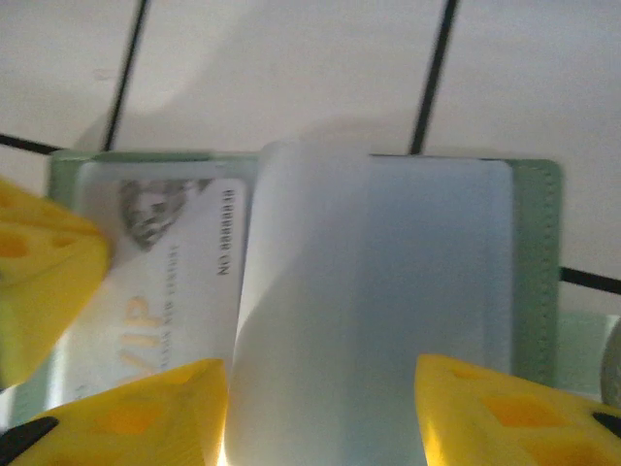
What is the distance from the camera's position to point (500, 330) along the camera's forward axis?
10.2 cm

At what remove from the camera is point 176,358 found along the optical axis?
11.1cm

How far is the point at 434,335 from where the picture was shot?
10.3 centimetres

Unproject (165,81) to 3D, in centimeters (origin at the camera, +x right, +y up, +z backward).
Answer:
(-4.8, 5.2, -12.7)

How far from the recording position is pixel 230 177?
11.4 cm

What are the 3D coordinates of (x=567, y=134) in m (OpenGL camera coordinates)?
(0.072, 0.029, -0.106)

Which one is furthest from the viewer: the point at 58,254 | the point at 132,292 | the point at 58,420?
the point at 132,292

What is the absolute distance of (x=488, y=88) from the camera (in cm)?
11.0

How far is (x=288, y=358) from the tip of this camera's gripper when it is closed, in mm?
14

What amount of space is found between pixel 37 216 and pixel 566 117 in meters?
0.147

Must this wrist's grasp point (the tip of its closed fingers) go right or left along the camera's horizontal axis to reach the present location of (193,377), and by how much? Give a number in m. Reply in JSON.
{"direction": "left", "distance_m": 0.026}

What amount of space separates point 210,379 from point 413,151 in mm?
82

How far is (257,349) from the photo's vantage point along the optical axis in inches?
4.20

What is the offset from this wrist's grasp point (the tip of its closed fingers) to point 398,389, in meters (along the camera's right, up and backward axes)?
(0.022, -0.007, -0.010)

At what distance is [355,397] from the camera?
0.337 ft

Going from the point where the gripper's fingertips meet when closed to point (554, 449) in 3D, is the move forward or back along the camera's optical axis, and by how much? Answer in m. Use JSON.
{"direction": "back", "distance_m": 0.036}

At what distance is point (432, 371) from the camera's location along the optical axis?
0.081 m

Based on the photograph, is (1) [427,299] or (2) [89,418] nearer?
(2) [89,418]

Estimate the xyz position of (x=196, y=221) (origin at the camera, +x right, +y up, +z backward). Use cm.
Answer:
(-3.3, 0.4, -11.3)

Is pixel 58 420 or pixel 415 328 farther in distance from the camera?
pixel 415 328

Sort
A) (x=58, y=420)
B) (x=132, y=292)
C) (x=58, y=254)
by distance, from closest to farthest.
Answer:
1. (x=58, y=420)
2. (x=58, y=254)
3. (x=132, y=292)

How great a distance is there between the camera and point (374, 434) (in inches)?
3.95

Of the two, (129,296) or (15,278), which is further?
(129,296)

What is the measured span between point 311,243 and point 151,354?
0.058 metres

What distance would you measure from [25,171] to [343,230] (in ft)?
0.379

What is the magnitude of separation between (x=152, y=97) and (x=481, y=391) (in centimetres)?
12.7

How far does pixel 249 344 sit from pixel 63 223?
0.061m
